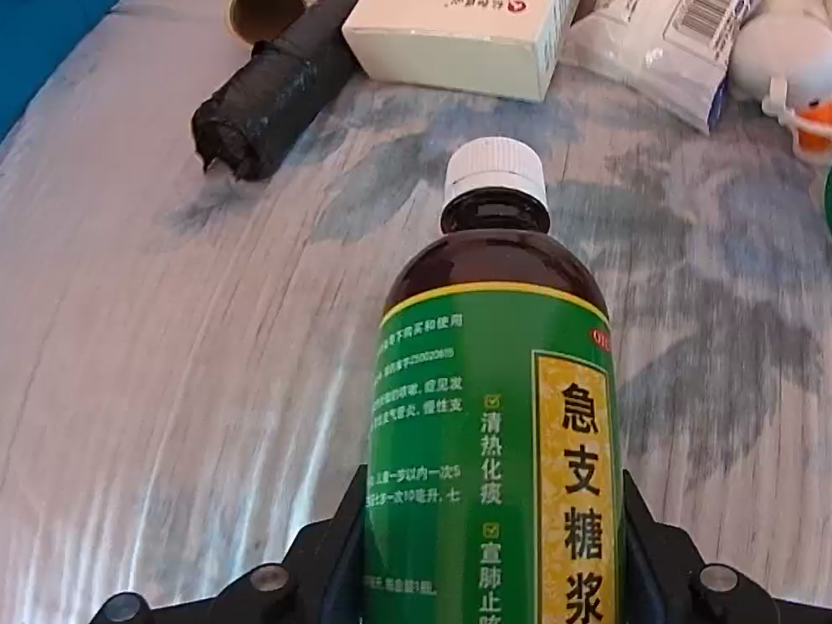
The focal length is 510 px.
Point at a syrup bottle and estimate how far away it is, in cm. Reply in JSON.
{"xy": [494, 493], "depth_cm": 8.0}
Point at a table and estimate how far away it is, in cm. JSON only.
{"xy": [69, 411], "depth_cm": 12.9}
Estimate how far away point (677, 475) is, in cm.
12.6
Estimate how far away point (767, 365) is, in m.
0.138
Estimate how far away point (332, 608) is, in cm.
7.3
